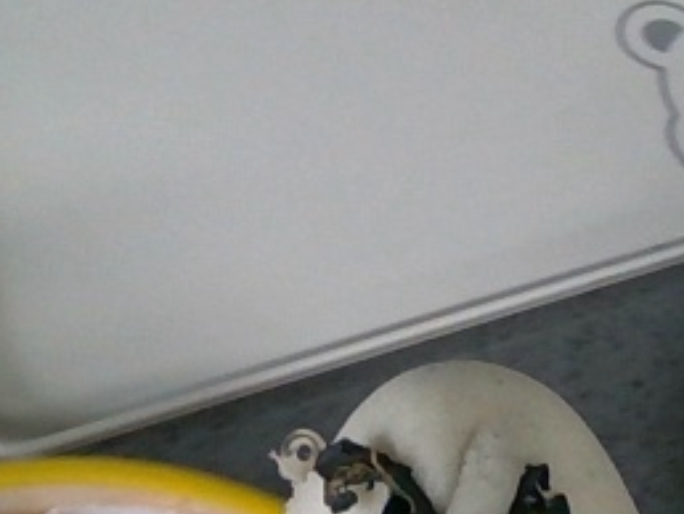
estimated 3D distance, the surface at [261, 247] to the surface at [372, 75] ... 9 cm
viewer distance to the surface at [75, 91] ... 37 cm
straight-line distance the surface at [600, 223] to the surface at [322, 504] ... 26 cm
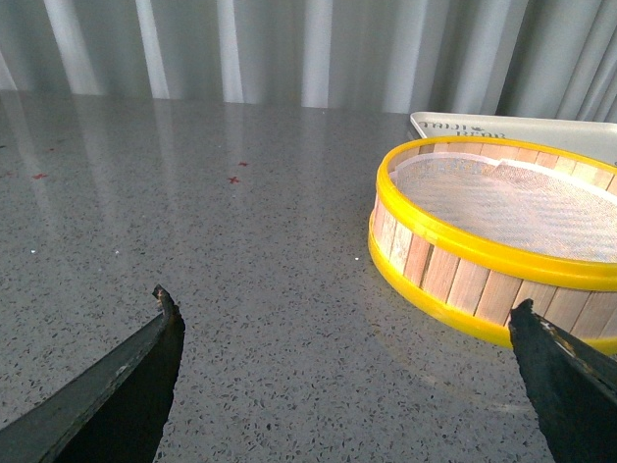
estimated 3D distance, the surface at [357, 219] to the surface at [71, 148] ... 39 cm
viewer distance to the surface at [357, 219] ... 37 cm
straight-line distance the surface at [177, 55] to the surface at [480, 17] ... 52 cm
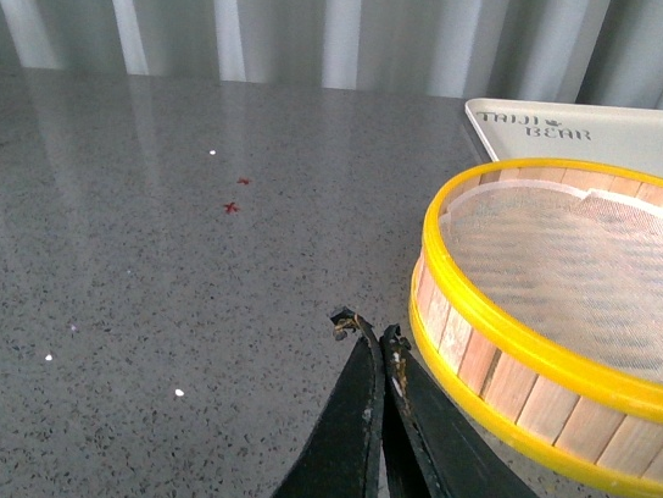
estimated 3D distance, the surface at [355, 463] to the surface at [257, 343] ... 23 cm
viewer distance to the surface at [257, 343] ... 28 cm
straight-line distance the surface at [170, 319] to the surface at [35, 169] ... 26 cm
